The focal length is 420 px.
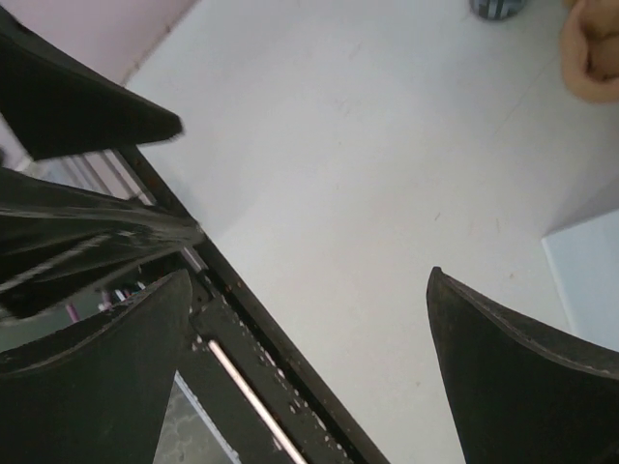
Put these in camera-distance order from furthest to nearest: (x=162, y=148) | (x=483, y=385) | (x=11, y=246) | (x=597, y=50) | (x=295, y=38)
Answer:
(x=162, y=148) > (x=295, y=38) > (x=597, y=50) > (x=11, y=246) > (x=483, y=385)

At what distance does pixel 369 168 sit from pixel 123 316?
1.476 feet

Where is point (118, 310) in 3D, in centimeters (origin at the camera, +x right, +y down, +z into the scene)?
(-4.9, 2.0, 10.6)

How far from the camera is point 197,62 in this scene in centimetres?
61.1

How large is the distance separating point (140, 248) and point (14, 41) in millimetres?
101

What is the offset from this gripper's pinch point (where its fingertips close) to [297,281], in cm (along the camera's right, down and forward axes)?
(-1.5, 4.7, 38.7)

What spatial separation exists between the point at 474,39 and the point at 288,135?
0.842ft

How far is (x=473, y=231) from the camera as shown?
1.573 ft

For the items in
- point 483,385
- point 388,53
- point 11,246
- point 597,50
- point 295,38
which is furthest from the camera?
point 295,38

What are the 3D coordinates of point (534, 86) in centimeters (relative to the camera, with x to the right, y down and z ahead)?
(25.9, -16.7, 47.4)

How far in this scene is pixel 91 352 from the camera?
8.2cm

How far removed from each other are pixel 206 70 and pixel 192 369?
0.42 m

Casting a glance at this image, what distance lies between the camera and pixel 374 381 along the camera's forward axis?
49.7 cm

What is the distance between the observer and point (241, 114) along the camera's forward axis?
58.2 cm

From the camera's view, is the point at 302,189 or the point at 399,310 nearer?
the point at 399,310

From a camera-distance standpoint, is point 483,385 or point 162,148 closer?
point 483,385

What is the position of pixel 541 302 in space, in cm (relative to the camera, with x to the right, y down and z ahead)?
(25.4, 7.7, 45.3)

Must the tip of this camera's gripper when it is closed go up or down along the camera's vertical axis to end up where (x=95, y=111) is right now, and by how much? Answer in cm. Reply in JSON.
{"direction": "up", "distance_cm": 7.6}

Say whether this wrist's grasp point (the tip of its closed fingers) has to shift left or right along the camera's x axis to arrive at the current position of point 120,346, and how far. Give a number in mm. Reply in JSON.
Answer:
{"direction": "left", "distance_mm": 42}

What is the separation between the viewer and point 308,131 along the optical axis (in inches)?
21.66

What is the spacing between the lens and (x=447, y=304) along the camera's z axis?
0.416 feet

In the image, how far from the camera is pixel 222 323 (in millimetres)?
558

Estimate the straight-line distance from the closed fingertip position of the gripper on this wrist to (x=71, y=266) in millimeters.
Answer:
95

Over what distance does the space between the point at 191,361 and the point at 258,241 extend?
0.19m

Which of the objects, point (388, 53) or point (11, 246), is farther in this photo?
point (388, 53)

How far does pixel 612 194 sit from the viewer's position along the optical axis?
44.3cm
